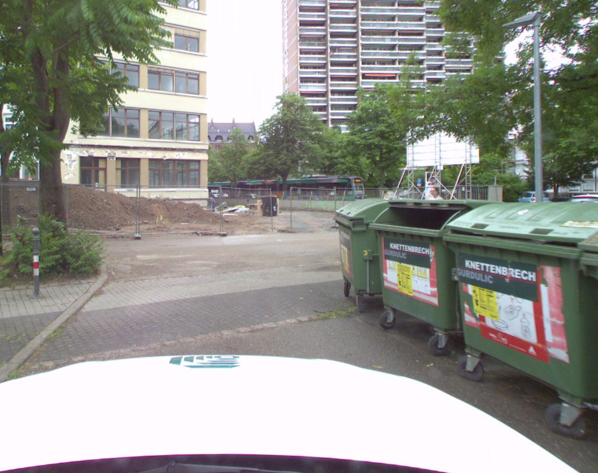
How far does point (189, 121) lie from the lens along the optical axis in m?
37.0

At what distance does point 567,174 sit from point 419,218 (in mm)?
50243

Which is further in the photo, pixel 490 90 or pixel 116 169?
pixel 116 169

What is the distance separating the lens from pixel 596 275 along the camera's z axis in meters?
2.76

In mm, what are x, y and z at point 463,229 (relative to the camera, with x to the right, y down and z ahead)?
(1279, -76, 3974)

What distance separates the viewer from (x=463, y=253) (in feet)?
13.1

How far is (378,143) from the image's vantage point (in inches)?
1551

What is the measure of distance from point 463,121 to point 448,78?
1.22 m

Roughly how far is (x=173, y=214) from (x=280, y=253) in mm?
14876

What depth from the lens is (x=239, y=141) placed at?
5739cm

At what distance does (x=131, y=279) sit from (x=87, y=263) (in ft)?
2.84

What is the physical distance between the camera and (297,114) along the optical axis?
49.4 m

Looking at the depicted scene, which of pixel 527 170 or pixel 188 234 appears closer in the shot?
pixel 188 234

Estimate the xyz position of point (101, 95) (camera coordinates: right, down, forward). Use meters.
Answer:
(-3.26, -2.29, 6.46)

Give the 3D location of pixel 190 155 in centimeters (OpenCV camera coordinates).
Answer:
(-982, -710, 3709)

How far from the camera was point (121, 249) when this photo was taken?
12.2 meters

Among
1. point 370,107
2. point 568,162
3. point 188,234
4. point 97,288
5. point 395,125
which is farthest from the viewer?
point 568,162

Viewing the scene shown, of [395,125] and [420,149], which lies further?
[420,149]

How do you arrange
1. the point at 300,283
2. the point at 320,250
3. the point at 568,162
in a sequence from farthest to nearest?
1. the point at 568,162
2. the point at 320,250
3. the point at 300,283

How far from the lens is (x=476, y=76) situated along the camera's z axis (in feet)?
40.2

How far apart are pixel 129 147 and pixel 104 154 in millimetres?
2270

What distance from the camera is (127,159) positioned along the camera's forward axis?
33.4 m

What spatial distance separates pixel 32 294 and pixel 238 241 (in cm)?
937
